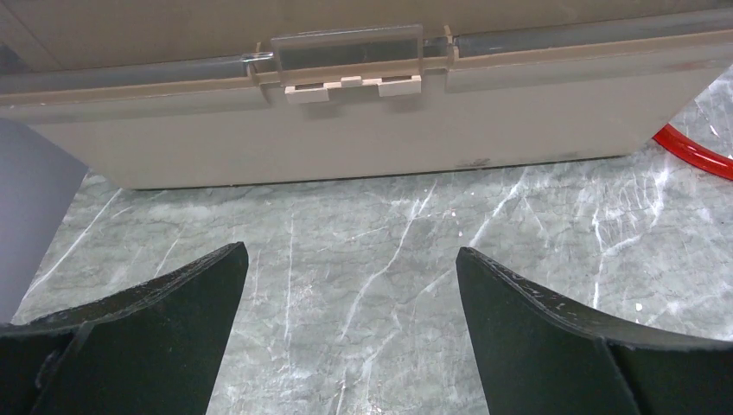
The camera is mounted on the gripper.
Prompt: How far away from the fingertips is the tan plastic toolbox at (346, 138)?
Response: 10.6 centimetres away.

